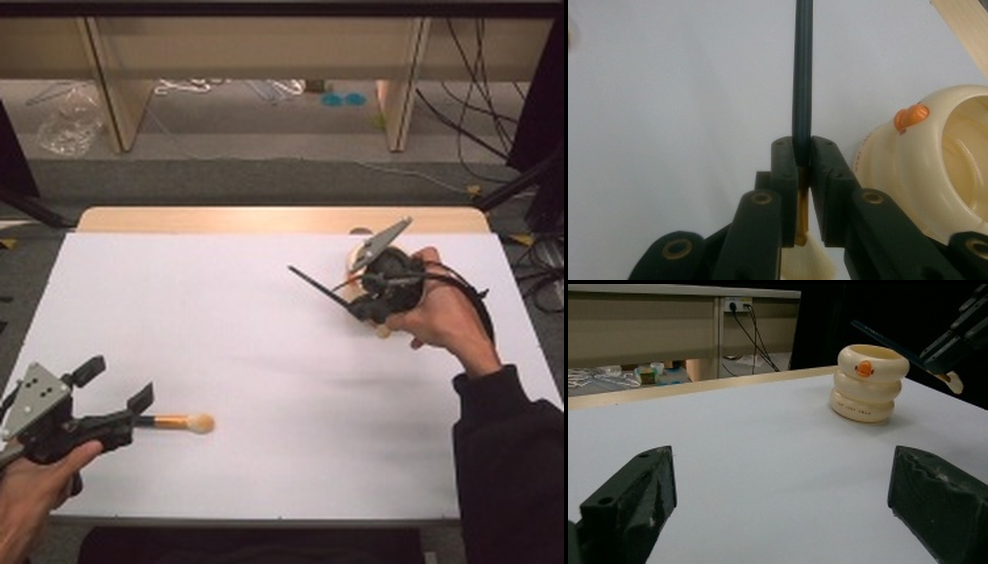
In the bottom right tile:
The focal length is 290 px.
Could you tell me the width of the cream ringed holder @ column 868, row 383? -> 101 mm
